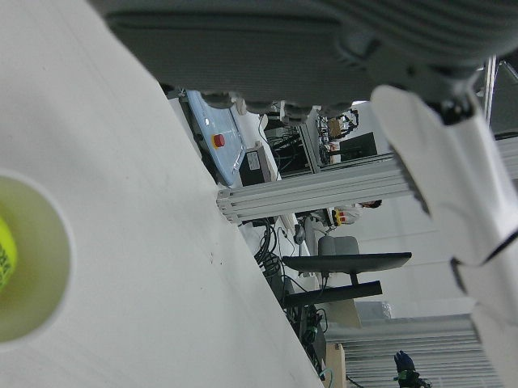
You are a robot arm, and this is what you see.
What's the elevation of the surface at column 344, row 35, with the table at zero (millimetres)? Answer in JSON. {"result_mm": 280}
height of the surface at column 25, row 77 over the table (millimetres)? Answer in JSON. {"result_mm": 0}
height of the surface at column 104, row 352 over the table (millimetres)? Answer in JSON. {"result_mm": 0}
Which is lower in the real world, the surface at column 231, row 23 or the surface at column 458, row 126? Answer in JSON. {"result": "surface at column 231, row 23"}
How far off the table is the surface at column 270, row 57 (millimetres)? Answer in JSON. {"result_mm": 263}
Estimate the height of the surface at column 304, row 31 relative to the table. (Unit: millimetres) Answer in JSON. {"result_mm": 272}
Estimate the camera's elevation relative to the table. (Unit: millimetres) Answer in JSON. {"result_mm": 279}
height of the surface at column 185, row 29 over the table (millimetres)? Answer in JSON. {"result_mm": 247}
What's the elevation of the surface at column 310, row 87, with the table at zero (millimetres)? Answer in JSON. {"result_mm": 270}
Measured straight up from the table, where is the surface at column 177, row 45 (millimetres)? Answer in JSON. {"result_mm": 243}
